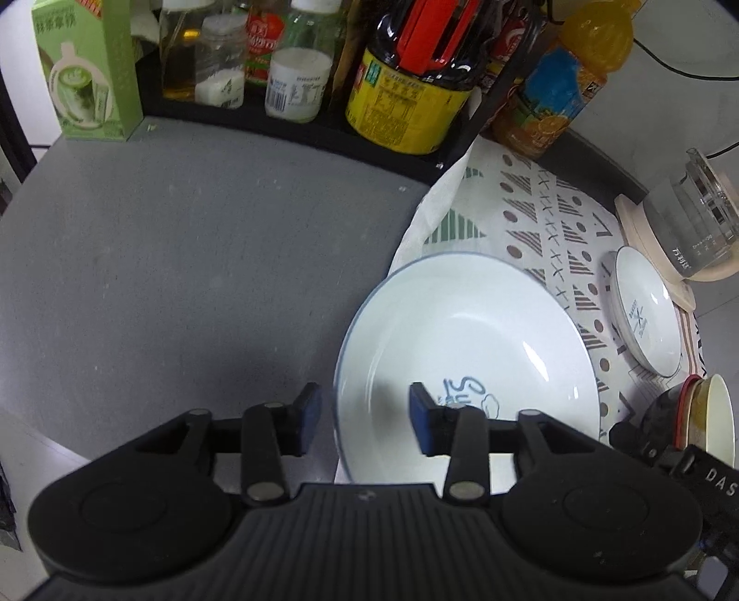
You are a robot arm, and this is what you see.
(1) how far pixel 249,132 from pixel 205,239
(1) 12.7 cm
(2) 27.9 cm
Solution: 1
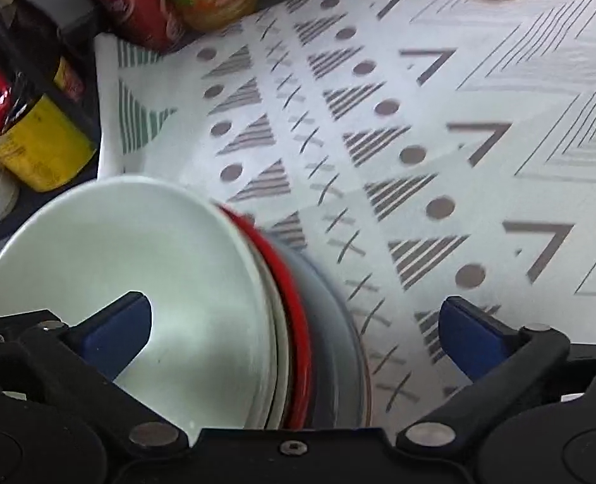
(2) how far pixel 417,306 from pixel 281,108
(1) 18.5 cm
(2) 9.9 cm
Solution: 1
